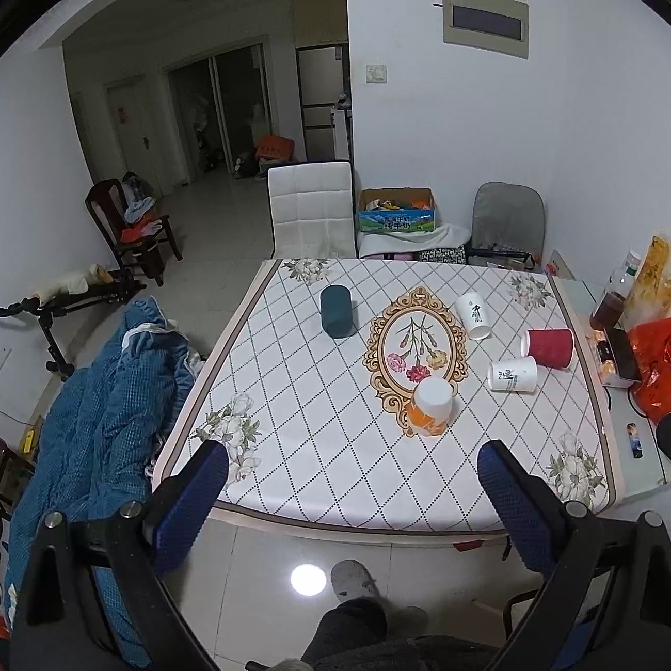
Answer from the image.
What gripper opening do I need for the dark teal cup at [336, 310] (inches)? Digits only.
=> 2.7
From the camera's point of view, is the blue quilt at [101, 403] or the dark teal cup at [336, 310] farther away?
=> blue quilt
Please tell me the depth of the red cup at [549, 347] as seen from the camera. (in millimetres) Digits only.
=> 582
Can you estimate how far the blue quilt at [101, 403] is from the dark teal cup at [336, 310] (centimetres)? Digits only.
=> 101.7
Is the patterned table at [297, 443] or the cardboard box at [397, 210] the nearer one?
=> patterned table
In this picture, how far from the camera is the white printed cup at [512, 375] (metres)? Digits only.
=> 0.550
